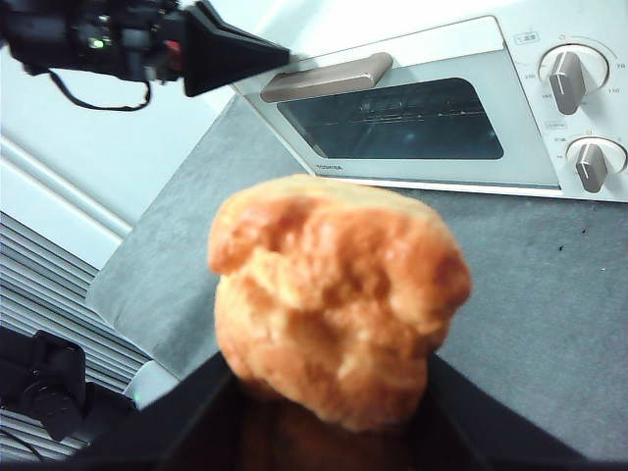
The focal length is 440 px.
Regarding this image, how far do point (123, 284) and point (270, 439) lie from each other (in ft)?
2.476

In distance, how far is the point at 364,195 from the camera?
0.296 ft

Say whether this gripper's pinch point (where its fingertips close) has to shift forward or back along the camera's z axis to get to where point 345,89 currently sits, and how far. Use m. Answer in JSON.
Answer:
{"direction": "forward", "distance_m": 0.210}

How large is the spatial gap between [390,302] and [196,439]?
4.1 centimetres

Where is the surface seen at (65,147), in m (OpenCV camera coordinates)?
(-0.784, -0.265, 1.360)

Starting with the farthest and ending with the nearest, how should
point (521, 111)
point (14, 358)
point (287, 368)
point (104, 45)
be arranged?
1. point (14, 358)
2. point (104, 45)
3. point (521, 111)
4. point (287, 368)

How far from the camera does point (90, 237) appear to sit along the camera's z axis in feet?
4.769

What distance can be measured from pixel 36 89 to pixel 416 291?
5.021ft

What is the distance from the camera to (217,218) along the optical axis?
87 mm

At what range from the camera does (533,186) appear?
14.44 inches

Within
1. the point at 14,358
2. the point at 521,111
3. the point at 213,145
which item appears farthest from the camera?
the point at 213,145

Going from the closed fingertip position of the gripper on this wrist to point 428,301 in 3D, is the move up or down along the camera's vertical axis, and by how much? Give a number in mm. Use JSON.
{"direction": "up", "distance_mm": 18}

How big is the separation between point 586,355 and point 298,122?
339 millimetres

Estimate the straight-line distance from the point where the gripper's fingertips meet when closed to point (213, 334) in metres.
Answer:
0.451

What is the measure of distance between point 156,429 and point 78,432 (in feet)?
1.646

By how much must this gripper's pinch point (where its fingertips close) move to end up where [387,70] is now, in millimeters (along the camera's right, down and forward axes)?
(46, -148, 196)

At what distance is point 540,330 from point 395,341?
0.301 meters

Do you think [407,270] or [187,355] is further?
[187,355]

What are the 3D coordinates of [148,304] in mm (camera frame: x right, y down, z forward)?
(-262, 107, 672)

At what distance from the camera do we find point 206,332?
21.81 inches

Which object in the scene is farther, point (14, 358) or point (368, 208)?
point (14, 358)

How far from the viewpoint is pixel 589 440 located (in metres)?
0.278

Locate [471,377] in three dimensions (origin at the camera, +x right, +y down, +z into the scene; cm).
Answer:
(11.5, 11.0, 34.1)

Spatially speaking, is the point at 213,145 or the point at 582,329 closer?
the point at 582,329

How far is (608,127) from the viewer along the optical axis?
0.900ft

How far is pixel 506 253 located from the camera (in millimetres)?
383

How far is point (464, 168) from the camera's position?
0.395m
